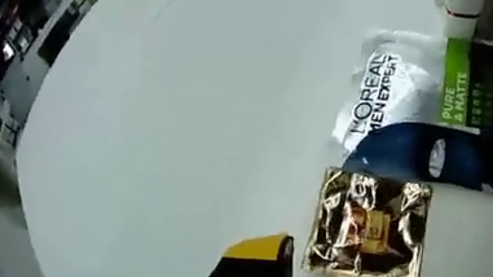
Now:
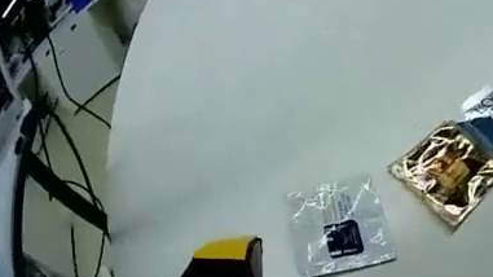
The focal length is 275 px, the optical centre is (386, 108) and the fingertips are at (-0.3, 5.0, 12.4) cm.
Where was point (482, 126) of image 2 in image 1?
[372, 150]
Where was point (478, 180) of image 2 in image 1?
[406, 219]
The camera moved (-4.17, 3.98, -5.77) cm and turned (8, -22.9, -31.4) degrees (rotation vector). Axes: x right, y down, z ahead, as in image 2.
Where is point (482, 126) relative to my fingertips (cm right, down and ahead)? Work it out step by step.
Same point in image 1: (372, 150)
Lens distortion: small
With the camera's turn undone = (372, 150) rotated by (-8, 22.9, 31.4) degrees = (448, 208)
Parallax in y = 208 - 126 = 82 px
Pixels from centre = 208 - 108 = 100 px
Depth = (focal length * move down - pixels from centre * move ahead) / parallax = (275 * 3.98 - 100 * (-5.77)) / 82 = (1094.5 - (-577)) / 82 = 1671.5 / 82 = 20.4 cm
Right of the camera ≈ 7.4 cm
Down from the camera ≈ 1.4 cm
From the fingertips = (right, down, depth) - fingertips = (7.4, 1.4, 20.4) - (-0.3, 5.0, 12.4) = (7.7, -3.6, 8.0) cm
If I closed now, would that point be between the fingertips? no
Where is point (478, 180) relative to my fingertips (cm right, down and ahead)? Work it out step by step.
Same point in image 1: (406, 219)
Lens distortion: small
With the camera's turn undone = (406, 219) rotated by (-8, 22.9, 31.4) degrees = (441, 300)
Parallax in y = 300 - 180 = 120 px
Pixels from centre = 300 - 108 = 192 px
Depth = (focal length * move down - pixels from centre * move ahead) / parallax = (275 * 3.98 - 192 * (-5.77)) / 120 = (1094.5 - (-1107.84)) / 120 = 2202.34 / 120 = 18.4 cm
Right of the camera ≈ 6.5 cm
Down from the camera ≈ 5.1 cm
From the fingertips = (right, down, depth) - fingertips = (6.5, 5.1, 18.4) - (-0.3, 5.0, 12.4) = (6.8, 0.1, 6.0) cm
If I closed now, would that point be between the fingertips? no
